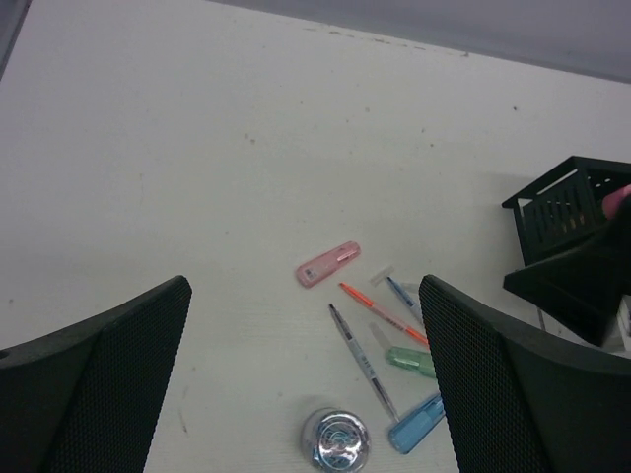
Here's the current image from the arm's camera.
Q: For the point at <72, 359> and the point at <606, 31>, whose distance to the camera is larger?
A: the point at <606, 31>
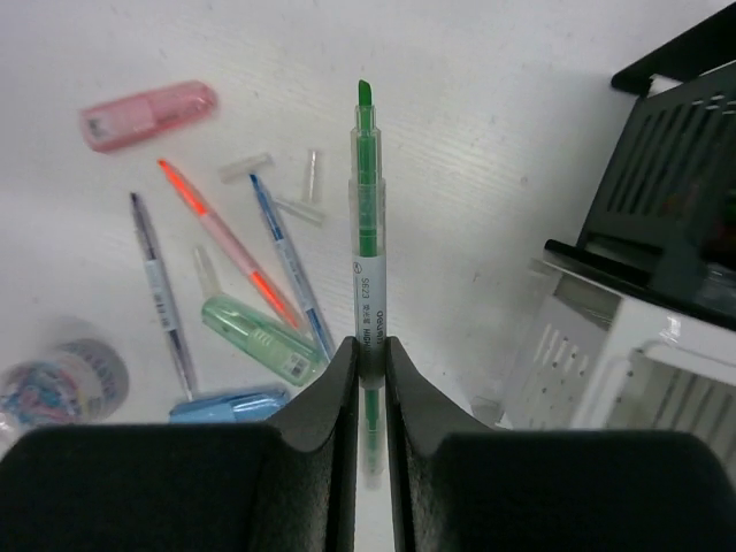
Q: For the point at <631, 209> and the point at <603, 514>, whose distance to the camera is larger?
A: the point at <631, 209>
